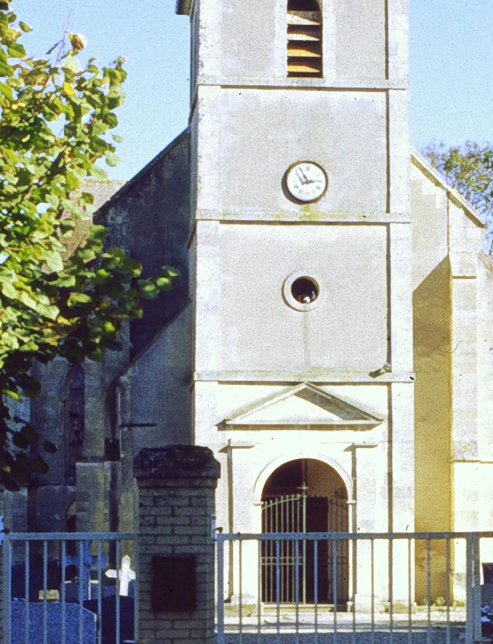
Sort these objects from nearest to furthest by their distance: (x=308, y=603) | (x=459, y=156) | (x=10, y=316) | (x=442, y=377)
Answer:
(x=10, y=316)
(x=308, y=603)
(x=442, y=377)
(x=459, y=156)

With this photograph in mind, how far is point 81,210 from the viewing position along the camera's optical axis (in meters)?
11.1

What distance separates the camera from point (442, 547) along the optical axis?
32466 millimetres

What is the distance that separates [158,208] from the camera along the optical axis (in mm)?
39667

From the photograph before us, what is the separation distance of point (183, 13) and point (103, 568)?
3239 cm

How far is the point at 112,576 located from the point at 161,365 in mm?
14273

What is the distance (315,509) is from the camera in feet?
116

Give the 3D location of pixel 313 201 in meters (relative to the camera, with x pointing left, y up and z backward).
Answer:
(-1.51, 2.72, -35.64)

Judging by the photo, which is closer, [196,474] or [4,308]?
[4,308]

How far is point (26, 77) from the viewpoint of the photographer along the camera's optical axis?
1069cm

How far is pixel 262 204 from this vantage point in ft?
117

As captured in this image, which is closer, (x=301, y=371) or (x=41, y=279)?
(x=41, y=279)

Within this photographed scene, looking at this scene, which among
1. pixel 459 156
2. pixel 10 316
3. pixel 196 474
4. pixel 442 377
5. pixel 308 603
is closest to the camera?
pixel 10 316

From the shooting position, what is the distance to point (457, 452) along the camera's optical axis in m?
36.3

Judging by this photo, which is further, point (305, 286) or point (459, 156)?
point (459, 156)

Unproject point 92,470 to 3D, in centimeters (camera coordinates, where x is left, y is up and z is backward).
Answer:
(355, -343, -3685)

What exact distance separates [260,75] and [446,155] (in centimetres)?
1599

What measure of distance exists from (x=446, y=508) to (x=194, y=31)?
12866 mm

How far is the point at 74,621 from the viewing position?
16165 mm

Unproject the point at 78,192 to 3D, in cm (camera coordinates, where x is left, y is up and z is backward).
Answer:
(121, 93, -1147)

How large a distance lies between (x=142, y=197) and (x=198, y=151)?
14.2ft

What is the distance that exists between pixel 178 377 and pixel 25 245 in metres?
26.3

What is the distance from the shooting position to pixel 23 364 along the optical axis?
33.4ft
